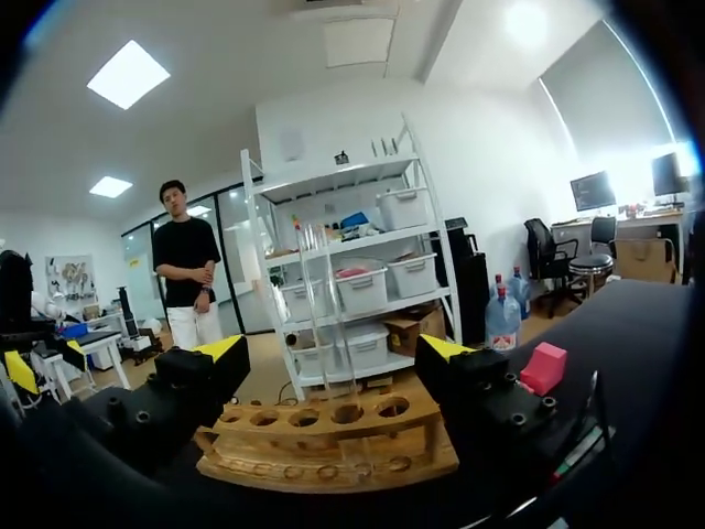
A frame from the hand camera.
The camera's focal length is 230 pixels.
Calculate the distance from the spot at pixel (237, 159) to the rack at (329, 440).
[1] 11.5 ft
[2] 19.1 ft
1
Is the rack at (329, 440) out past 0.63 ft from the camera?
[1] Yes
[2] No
2
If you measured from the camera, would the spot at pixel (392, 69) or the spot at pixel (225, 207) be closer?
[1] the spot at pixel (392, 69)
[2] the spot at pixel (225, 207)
1
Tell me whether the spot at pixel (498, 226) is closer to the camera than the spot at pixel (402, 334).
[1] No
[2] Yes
1
